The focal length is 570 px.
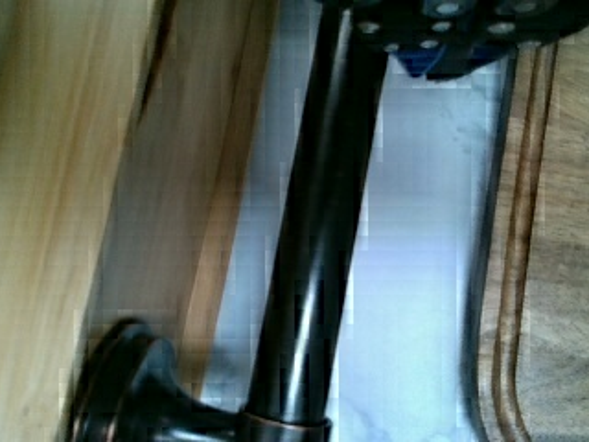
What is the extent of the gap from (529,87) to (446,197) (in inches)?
2.34

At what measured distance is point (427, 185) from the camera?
250 millimetres

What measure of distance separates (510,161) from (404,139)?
47mm

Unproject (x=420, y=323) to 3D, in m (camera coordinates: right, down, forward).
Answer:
(0.054, 0.044, 0.244)

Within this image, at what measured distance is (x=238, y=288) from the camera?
0.245m

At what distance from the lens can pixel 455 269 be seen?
0.810ft

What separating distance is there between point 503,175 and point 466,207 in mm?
20

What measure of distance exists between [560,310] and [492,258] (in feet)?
0.114

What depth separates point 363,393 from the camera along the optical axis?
244 mm

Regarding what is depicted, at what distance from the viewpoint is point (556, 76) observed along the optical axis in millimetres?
247

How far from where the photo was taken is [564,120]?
0.802 feet

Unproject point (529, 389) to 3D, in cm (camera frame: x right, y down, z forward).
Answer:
(9.7, 7.0, 23.4)

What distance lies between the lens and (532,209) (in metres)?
0.242

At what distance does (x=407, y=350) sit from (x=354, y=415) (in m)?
0.036

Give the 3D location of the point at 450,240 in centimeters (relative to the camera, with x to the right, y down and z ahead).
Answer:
(6.8, 0.9, 24.8)

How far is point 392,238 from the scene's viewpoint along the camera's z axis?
24.9 centimetres

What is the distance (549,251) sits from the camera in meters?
0.240

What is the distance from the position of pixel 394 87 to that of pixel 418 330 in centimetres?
10.9
